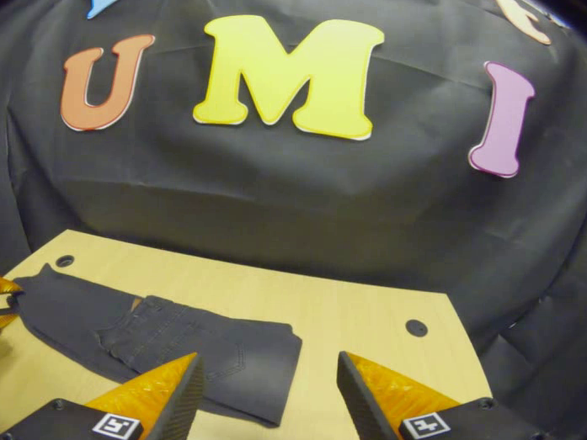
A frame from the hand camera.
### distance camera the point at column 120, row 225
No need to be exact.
approx. 65 centimetres

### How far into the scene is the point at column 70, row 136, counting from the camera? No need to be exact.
approx. 55 centimetres

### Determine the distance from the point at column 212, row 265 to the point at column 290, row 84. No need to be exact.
approx. 50 centimetres

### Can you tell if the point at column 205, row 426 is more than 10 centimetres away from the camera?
yes

